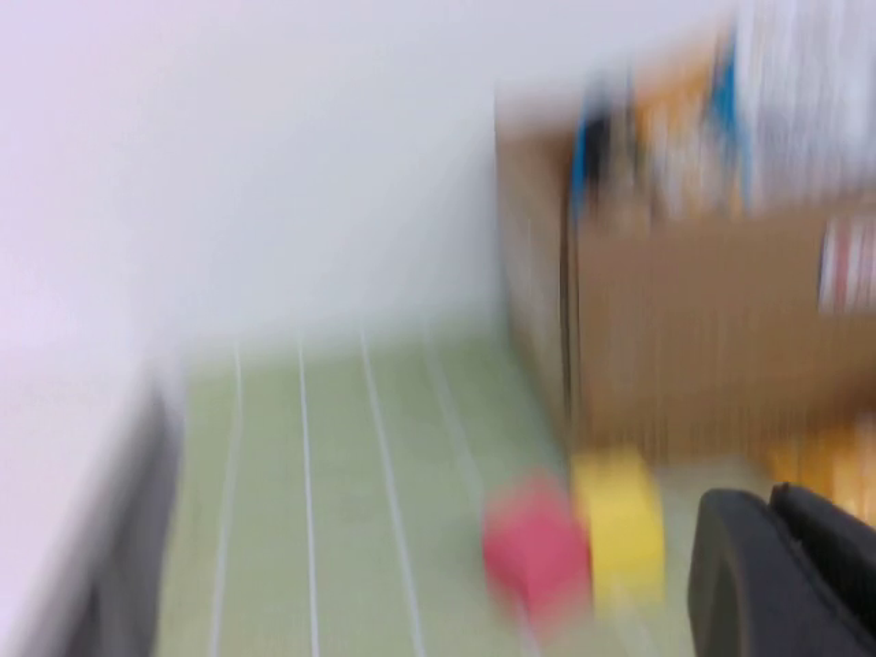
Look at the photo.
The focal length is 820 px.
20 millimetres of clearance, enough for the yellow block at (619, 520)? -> no
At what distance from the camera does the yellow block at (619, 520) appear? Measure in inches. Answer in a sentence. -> The distance between the lens and the yellow block at (619, 520) is 15.9 inches.
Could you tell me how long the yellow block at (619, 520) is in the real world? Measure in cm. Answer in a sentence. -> At full length, the yellow block at (619, 520) measures close to 8.6 centimetres.
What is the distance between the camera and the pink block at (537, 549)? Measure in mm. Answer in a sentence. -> The z-distance from the camera to the pink block at (537, 549) is 393 millimetres.
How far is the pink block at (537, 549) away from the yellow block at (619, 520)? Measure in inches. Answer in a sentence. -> Measured point to point, the pink block at (537, 549) and the yellow block at (619, 520) are 1.8 inches apart.
